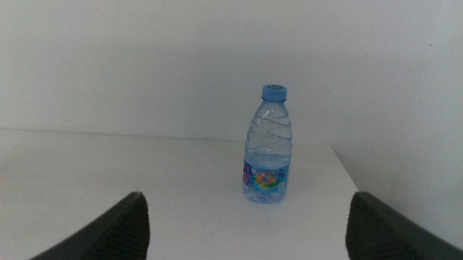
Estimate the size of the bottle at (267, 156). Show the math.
True span: about 16.5 cm
Opposite edges: (264, 202), (273, 84)
Span in the image = sqrt((273 - 264)^2 + (202 - 84)^2) = 118 px
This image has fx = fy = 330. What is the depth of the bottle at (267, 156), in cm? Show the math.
Distance from the camera = focal length * true span / span in the image = 330 * 16.5 / 118 = 46.1 cm
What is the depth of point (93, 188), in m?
0.485
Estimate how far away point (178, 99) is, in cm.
63.0
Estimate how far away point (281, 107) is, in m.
0.431
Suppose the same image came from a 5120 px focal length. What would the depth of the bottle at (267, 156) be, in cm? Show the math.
Distance from the camera = focal length * true span / span in the image = 5120 * 16.5 / 118 = 715.9 cm
